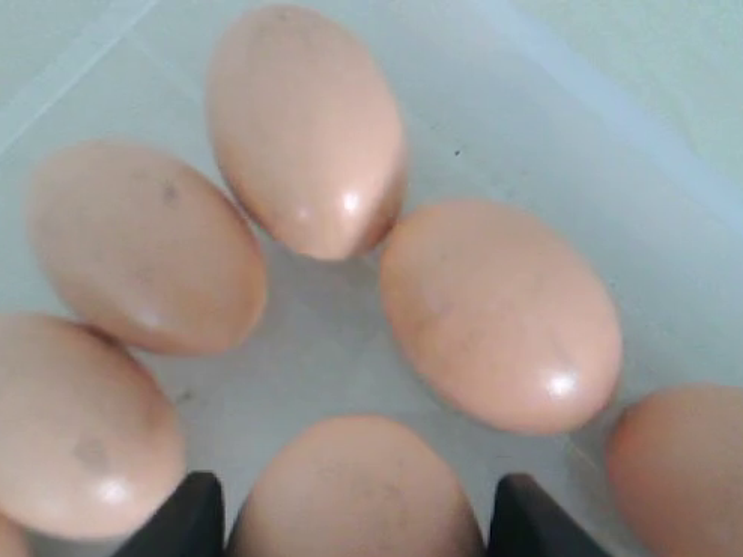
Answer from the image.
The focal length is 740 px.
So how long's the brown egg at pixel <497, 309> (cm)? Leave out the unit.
6

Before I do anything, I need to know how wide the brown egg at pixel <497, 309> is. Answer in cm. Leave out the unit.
4

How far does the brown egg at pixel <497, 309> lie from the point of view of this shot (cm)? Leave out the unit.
15

